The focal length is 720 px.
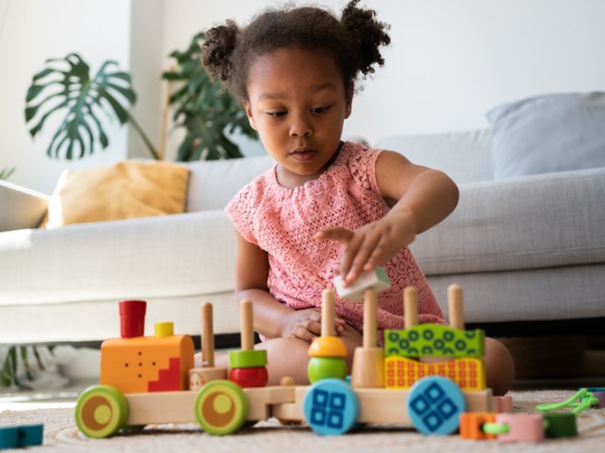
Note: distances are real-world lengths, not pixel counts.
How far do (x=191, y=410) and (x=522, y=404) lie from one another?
516 mm

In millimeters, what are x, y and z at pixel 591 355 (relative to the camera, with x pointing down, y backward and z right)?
(424, -2358, 948)

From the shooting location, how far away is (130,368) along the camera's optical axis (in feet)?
2.58

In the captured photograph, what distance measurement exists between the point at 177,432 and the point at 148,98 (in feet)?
8.40

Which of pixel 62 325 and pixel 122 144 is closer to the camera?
pixel 62 325

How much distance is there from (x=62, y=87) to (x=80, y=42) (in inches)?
8.5

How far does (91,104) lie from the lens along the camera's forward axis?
2859 millimetres

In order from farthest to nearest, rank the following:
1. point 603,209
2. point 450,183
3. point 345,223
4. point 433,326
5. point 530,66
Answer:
point 530,66, point 603,209, point 345,223, point 450,183, point 433,326

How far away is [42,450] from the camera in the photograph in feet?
2.21

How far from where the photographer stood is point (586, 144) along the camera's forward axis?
1883mm

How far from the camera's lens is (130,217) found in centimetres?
213

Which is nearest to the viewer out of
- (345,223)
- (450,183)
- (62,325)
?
(450,183)

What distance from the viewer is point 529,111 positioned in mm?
2030

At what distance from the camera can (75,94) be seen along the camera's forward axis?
2.90 meters

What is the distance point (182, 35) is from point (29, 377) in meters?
1.61

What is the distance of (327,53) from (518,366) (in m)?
1.34

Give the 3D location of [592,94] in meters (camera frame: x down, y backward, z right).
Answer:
(-0.37, -2.02, 0.81)

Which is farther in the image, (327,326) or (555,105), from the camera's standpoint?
(555,105)

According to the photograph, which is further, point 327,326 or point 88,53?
point 88,53

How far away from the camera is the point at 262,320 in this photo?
1.11m

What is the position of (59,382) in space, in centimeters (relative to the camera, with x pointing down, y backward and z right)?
(57, -264, -88)

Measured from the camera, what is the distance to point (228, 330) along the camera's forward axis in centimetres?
162

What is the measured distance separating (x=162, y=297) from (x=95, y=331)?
19 cm
